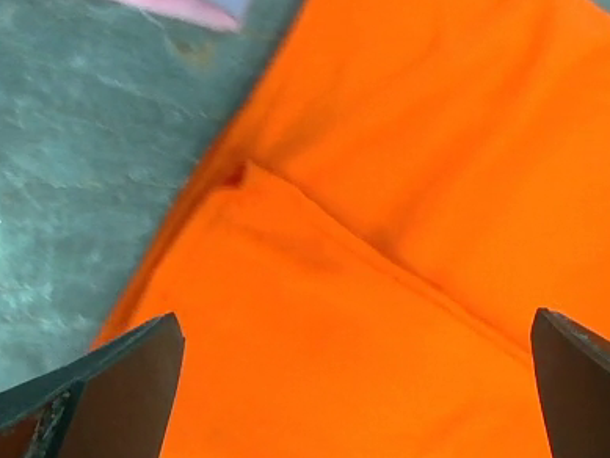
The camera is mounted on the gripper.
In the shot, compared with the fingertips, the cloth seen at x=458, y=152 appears higher.
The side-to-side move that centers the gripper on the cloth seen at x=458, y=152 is 0.05 metres right.
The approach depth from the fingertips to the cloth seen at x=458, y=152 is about 0.16 metres.
